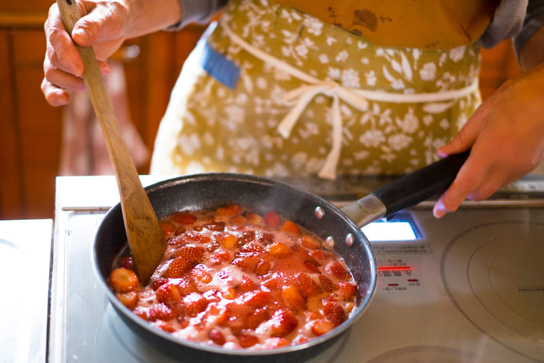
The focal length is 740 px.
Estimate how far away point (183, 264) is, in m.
0.696
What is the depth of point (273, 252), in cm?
72.9
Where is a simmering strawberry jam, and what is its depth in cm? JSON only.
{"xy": [240, 282], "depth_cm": 69.1}
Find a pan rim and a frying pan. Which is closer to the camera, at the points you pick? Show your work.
Pan rim: at (223, 350), depth ≈ 57.2 cm
Frying pan: at (295, 212), depth ≈ 78.8 cm
Depths: 57.2 < 78.8
Closer to the camera: pan rim
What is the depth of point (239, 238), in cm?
74.9
